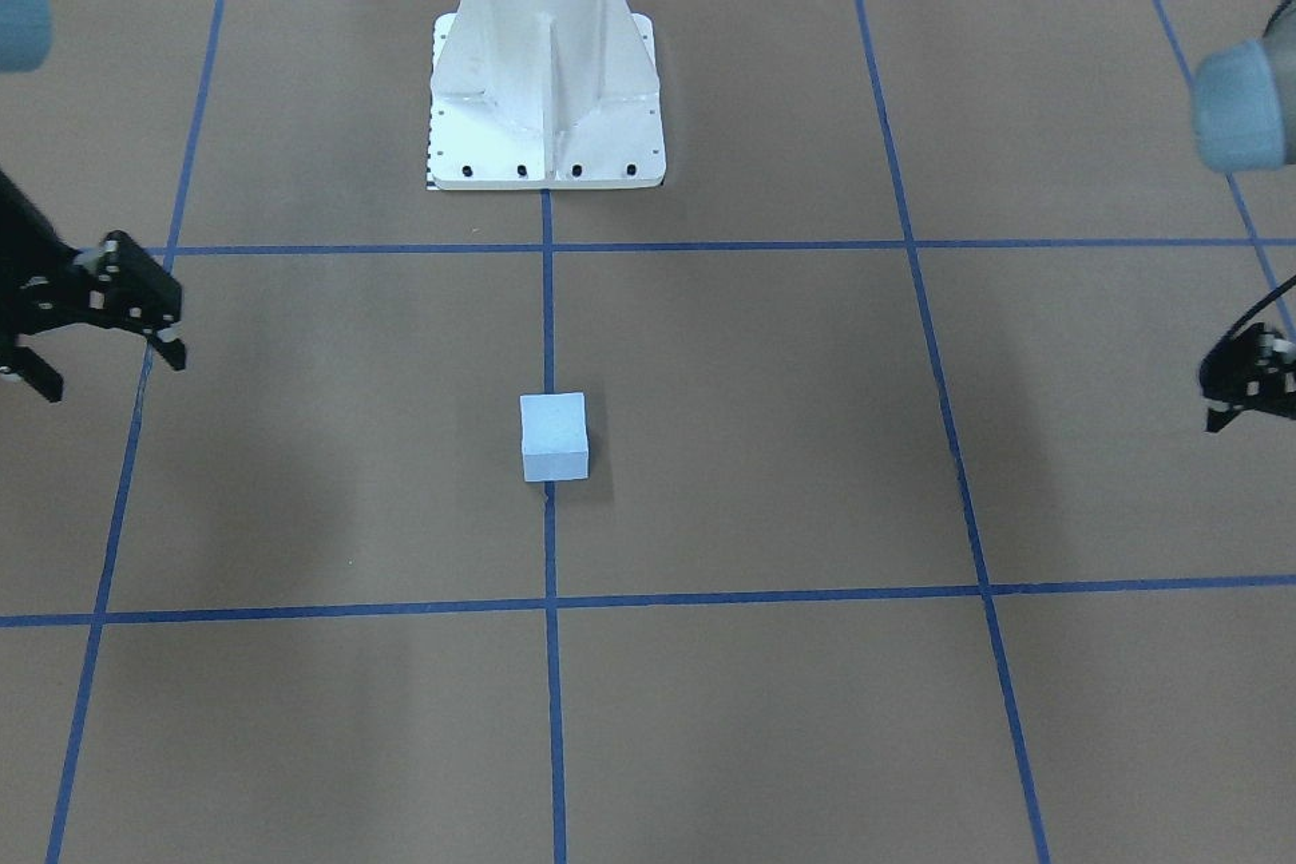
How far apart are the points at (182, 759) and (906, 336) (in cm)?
79.5
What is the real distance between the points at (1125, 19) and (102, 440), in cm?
131.3
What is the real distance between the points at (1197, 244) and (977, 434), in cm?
39.2
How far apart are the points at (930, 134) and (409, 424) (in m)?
0.696
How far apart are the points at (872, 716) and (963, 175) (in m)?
0.645
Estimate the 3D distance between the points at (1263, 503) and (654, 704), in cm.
64.0
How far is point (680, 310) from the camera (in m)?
0.970
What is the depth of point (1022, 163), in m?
1.074
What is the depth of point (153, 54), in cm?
108.2
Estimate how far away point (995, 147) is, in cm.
108.4
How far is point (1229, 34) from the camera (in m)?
1.193
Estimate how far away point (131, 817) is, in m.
0.747
